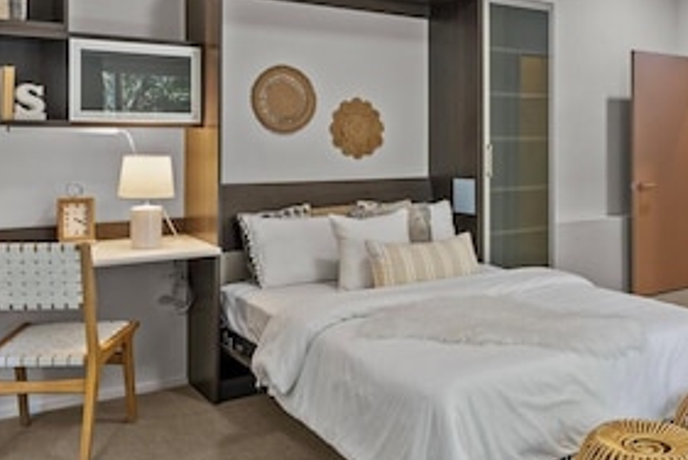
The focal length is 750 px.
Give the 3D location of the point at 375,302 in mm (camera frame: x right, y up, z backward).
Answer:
(154, -301, -3342)

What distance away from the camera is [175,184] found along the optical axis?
4278 mm

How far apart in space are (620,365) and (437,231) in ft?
6.35

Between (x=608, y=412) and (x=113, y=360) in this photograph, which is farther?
(x=113, y=360)

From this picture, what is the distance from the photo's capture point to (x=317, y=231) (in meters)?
4.15

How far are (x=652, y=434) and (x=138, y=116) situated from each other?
2.78 meters

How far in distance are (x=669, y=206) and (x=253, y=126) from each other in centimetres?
369

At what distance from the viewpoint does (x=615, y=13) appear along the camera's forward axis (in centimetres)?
579

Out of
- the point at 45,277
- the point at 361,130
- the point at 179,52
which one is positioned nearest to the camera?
the point at 45,277

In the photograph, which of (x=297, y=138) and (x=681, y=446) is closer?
(x=681, y=446)

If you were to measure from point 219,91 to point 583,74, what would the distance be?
320 centimetres

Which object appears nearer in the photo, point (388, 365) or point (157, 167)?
point (388, 365)

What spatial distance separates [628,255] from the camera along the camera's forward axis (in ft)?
19.8

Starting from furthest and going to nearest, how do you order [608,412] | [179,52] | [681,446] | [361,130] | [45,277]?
1. [361,130]
2. [179,52]
3. [45,277]
4. [608,412]
5. [681,446]

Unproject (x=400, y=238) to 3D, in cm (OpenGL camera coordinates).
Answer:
(33, -4, -419)

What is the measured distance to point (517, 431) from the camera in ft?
8.08

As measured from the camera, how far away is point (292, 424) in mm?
3718

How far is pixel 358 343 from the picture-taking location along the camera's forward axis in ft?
9.42

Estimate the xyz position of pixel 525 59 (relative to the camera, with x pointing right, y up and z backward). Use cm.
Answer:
(123, 115, -486)

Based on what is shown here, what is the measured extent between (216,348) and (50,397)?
85cm

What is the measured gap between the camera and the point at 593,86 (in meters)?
5.77

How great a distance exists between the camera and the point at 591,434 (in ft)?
7.67

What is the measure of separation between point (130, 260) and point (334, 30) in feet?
6.14
